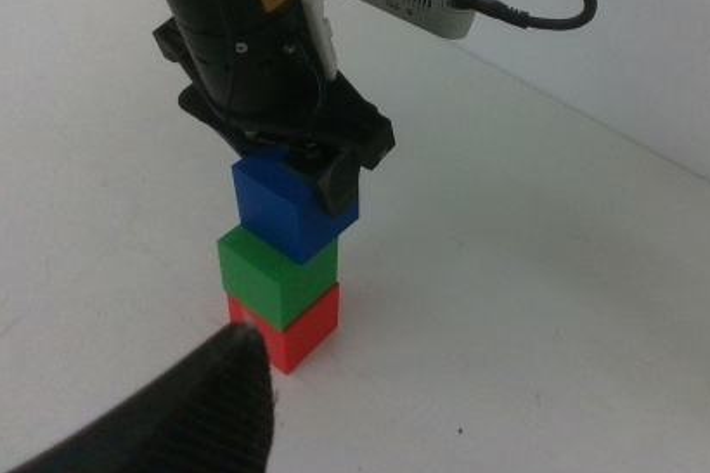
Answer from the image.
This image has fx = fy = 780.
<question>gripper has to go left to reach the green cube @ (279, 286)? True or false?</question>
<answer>True.</answer>
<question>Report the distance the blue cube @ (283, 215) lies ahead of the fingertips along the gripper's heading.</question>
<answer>11.6in more.</answer>
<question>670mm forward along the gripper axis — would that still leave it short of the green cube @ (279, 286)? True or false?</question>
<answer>False.</answer>
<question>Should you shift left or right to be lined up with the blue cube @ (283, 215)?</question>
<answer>Left, judging by the image.</answer>
